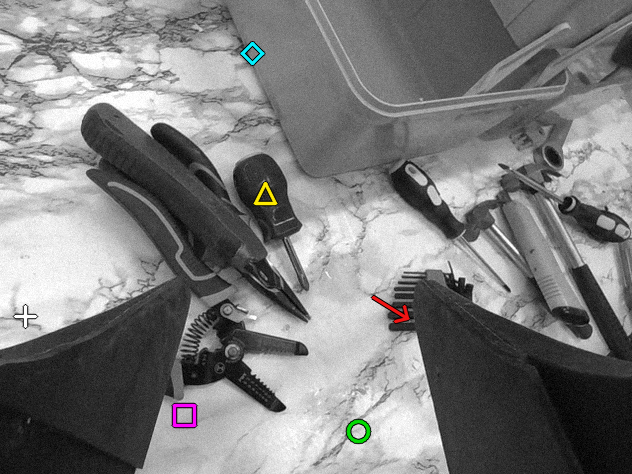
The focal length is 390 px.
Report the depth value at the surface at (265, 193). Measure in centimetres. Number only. 25.2
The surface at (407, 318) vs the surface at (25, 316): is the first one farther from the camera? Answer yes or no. yes
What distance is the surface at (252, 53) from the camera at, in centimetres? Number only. 30.2
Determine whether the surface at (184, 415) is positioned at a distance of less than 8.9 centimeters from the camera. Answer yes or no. no
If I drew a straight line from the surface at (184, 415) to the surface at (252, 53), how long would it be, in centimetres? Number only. 26.0
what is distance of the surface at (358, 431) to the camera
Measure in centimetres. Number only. 25.3
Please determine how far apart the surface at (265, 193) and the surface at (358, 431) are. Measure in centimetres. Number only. 16.8
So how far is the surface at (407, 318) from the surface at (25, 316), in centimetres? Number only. 24.2
